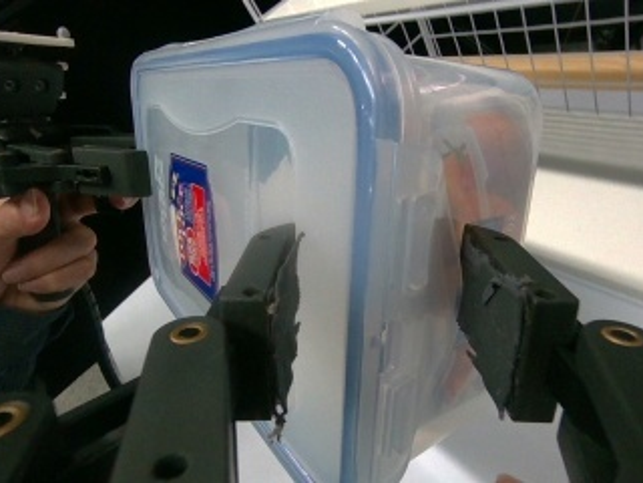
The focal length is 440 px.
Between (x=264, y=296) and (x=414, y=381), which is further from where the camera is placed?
(x=414, y=381)

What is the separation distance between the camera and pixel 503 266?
0.269 ft

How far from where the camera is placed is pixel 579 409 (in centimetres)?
6.6

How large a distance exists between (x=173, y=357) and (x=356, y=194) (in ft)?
0.144

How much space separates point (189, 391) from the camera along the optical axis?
55 mm

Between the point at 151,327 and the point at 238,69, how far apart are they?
16.57 inches

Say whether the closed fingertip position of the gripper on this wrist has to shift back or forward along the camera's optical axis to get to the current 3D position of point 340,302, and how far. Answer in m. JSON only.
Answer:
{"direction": "back", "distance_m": 0.020}

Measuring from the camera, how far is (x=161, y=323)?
49.0 centimetres

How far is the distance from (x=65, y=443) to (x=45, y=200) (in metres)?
0.226

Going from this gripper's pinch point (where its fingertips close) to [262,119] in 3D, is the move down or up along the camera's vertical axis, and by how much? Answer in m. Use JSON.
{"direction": "up", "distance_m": 0.041}

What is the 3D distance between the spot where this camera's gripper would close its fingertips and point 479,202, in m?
0.033

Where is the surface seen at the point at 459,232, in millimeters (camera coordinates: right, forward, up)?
(34, 105, 2)

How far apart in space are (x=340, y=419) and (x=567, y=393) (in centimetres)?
4.5

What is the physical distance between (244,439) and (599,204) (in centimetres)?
30.9

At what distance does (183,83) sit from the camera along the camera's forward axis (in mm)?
186

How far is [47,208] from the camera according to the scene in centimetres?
24.6

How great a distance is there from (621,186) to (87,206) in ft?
1.218

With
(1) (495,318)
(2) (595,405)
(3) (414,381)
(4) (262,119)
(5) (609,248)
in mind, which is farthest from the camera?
(5) (609,248)

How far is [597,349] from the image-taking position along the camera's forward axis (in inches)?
2.52

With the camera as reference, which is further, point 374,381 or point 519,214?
point 519,214

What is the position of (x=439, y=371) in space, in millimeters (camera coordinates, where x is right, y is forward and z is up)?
(32, 117, -35)

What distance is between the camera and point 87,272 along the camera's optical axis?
0.305 meters

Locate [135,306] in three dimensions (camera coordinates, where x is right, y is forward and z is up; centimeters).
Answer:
(-22.6, 53.8, -8.0)

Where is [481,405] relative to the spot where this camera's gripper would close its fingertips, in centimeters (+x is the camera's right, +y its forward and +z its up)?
(4.3, 3.6, -5.0)

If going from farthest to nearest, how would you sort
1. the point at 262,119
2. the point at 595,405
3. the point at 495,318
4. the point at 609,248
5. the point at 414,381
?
the point at 609,248 > the point at 262,119 > the point at 414,381 > the point at 495,318 > the point at 595,405

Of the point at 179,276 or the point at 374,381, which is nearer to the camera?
the point at 374,381

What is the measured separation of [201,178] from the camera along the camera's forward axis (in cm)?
18.6
